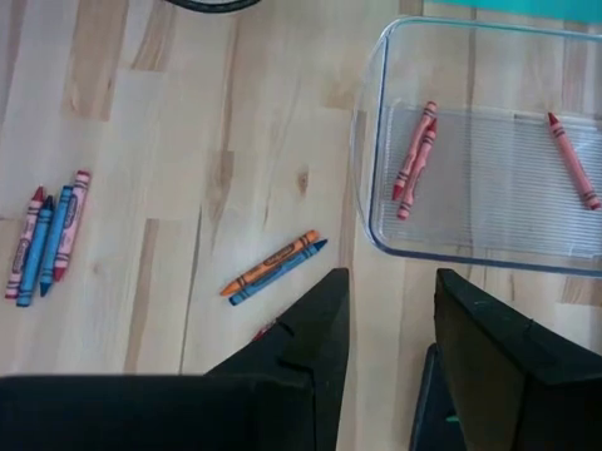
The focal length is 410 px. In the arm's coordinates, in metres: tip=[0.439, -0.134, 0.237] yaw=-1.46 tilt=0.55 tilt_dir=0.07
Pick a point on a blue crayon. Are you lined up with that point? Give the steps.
Blue crayon: at (44, 217)
Going straight down, the gripper lands at: (365, 299)
Gap right in the picture ≈ -0.262 m
Gap up in the picture ≈ 0.064 m
Picture right, in the arm's axes = (cos(yaw), sin(yaw)) = (cos(-1.46), sin(-1.46)) = (0.111, -0.994)
Picture up, in the arm's axes = (-sin(yaw), cos(yaw)) = (0.994, 0.111)
Move = gap right · picture right + gap up · picture up = -0.262 · (0.111, -0.994) + 0.064 · (0.994, 0.111) = (0.035, 0.268) m
New position = tip + move = (0.439, -0.134) + (0.035, 0.268) = (0.474, 0.134) m
Distance to move = √(0.035² + 0.268²) = 0.270 m
Lined up (within 0.02 m)? 0.270 ≥ 0.02, so no
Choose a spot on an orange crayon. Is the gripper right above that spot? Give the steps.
Orange crayon: at (301, 243)
Going straight down, the gripper lands at: (365, 299)
Gap right in the picture ≈ -0.053 m
Gap up in the picture ≈ 0.045 m
Picture right, in the arm's axes = (cos(yaw), sin(yaw)) = (cos(-1.46), sin(-1.46)) = (0.111, -0.994)
Picture up, in the arm's axes = (-sin(yaw), cos(yaw)) = (0.994, 0.111)
Move = gap right · picture right + gap up · picture up = -0.053 · (0.111, -0.994) + 0.045 · (0.994, 0.111) = (0.039, 0.058) m
New position = tip + move = (0.439, -0.134) + (0.039, 0.058) = (0.478, -0.076) m
Distance to move = √(0.039² + 0.058²) = 0.070 m
Lined up (within 0.02 m)? 0.070 ≥ 0.02, so no
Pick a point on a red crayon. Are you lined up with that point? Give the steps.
Red crayon: at (587, 194)
Going straight down, the gripper lands at: (365, 299)
Gap right in the picture ≈ 0.193 m
Gap up in the picture ≈ 0.090 m
Picture right, in the arm's axes = (cos(yaw), sin(yaw)) = (cos(-1.46), sin(-1.46)) = (0.111, -0.994)
Picture up, in the arm's axes = (-sin(yaw), cos(yaw)) = (0.994, 0.111)
Move = gap right · picture right + gap up · picture up = 0.193 · (0.111, -0.994) + 0.090 · (0.994, 0.111) = (0.111, -0.182) m
New position = tip + move = (0.439, -0.134) + (0.111, -0.182) = (0.550, -0.316) m
Distance to move = √(0.111² + (-0.182)²) = 0.213 m
Lined up (within 0.02 m)? 0.213 ≥ 0.02, so no
